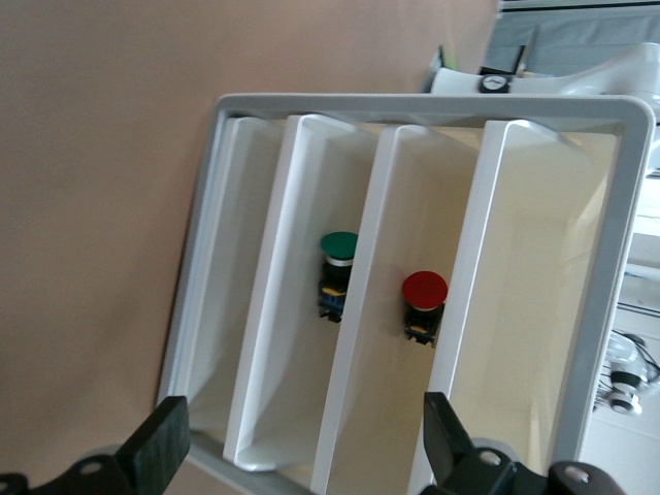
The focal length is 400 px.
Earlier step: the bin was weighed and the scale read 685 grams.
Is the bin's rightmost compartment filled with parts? No, the rightmost compartment is empty.
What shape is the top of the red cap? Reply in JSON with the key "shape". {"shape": "round"}
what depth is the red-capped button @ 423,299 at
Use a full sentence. Looking through the camera, the red-capped button @ 423,299 is about 13.4 in away.
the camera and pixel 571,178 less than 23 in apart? yes
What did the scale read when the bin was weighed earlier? The scale read 685 grams.
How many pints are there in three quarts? There are six pints in three quarts.
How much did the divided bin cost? Can't tell from the photo.
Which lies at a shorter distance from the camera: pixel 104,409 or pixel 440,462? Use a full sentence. Of pixel 104,409 and pixel 440,462, nearest the camera position is pixel 440,462.
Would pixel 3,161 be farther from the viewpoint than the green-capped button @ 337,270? no
